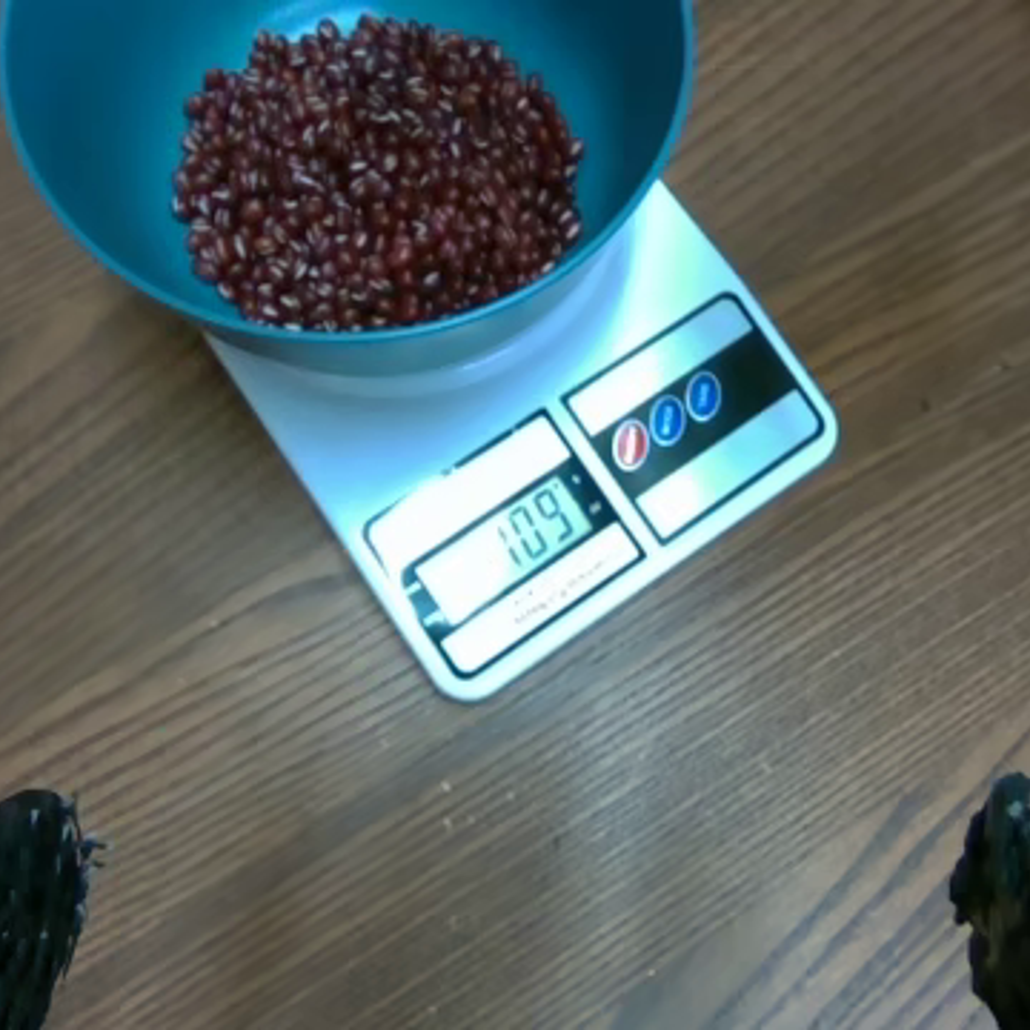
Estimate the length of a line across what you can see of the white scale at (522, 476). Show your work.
Actual span ~ 15.0 cm
Edge pixels: (335, 529), (728, 267)
Span in pixels = sqrt((728 - 335)**2 + (529 - 267)**2) = 472 px
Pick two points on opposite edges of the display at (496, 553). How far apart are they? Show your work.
Actual span ~ 5.1 cm
Edge pixels: (434, 596), (574, 502)
Span in pixels = sqrt((574 - 434)**2 + (596 - 502)**2) = 169 px
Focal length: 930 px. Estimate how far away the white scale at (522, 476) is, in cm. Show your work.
Distance = focal length * actual span / span in pixels = 930 * 15.0 / 472 = 29.6 cm
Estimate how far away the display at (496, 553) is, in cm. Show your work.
Distance = focal length * actual span / span in pixels = 930 * 5.1 / 169 = 28.1 cm
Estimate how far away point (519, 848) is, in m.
0.277
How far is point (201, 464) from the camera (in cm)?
30.1
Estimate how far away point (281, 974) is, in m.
0.265
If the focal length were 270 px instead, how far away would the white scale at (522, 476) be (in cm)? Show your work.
Distance = focal length * actual span / span in pixels = 270 * 15.0 / 472 = 8.6 cm
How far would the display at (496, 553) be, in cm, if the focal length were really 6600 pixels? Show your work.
Distance = focal length * actual span / span in pixels = 6600 * 5.1 / 169 = 199.2 cm
